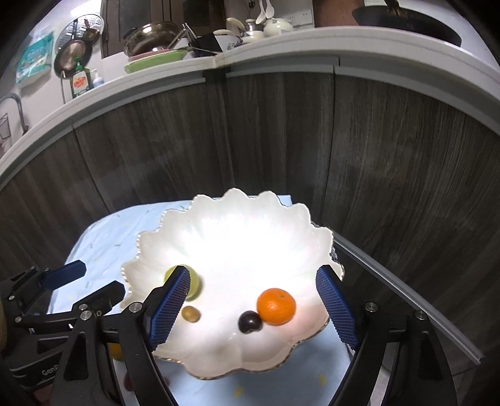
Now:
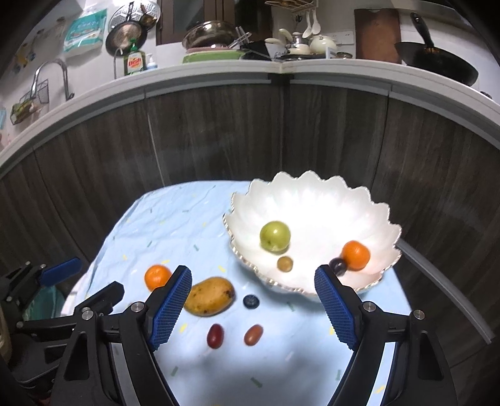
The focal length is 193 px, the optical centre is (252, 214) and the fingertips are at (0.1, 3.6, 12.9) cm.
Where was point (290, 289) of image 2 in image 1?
[169, 359]
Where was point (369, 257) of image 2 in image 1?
[294, 309]
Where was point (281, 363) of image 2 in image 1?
out of view
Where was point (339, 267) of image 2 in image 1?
[251, 325]
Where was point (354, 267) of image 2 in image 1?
[272, 323]
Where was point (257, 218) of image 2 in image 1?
[173, 254]
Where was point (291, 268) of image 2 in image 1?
[197, 319]
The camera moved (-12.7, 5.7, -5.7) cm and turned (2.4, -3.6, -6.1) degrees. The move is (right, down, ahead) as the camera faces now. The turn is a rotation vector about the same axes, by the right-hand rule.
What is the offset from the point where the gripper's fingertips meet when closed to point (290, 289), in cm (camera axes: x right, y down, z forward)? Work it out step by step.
In image 1: (169, 359)
Lens distortion: too large to triangulate
Depth by eye ≈ 19.1 cm
Right of the camera ≈ 4.0 cm
Down from the camera ≈ 8.0 cm
Offset = (right, down, depth) - fingertips = (4.0, 8.0, 19.1) - (0.1, 3.6, 12.9) = (3.9, 4.4, 6.2) cm
Between the fingers? no
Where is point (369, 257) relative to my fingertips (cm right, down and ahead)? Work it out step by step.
In image 1: (294, 309)
Lens distortion: too large to triangulate
Depth by eye ≈ 24.0 cm
Right of the camera ≈ 17.1 cm
Down from the camera ≈ 6.2 cm
Offset = (right, down, depth) - fingertips = (17.1, 6.2, 24.0) - (0.1, 3.6, 12.9) = (17.0, 2.6, 11.1) cm
Between the fingers? no
